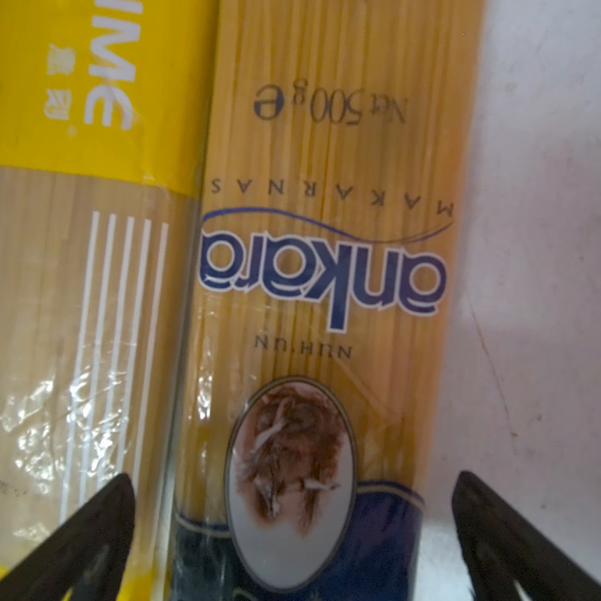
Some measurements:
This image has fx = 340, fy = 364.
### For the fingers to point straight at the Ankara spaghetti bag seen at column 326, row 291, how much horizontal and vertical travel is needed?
Right: 1.2 centimetres; up: 4.6 centimetres.

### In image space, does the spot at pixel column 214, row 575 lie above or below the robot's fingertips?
Below.

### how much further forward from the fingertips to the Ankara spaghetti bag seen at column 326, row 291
Around 2.5 centimetres.

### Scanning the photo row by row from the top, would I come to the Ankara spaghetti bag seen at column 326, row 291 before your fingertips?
Yes.

